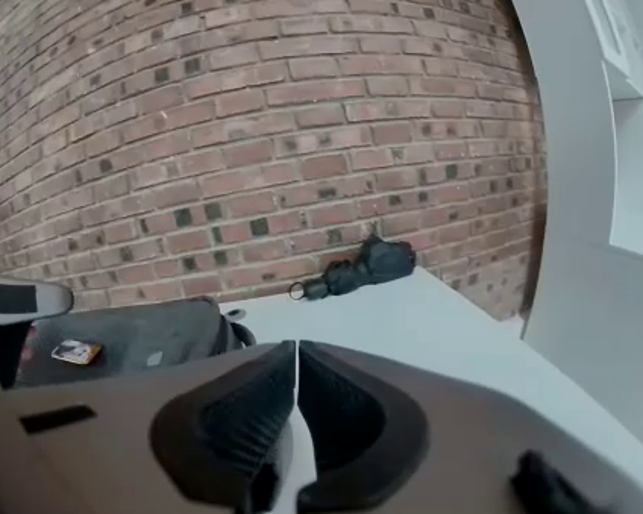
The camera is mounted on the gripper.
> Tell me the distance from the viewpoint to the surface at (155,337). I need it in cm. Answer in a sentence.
In camera coordinates, the surface at (155,337) has a depth of 24.8 centimetres.
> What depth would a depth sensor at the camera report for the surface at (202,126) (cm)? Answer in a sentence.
The distance between the lens and the surface at (202,126) is 42.4 centimetres.
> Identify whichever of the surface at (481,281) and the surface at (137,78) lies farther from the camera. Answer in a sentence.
Of the surface at (481,281) and the surface at (137,78), the camera is farther from the surface at (481,281).
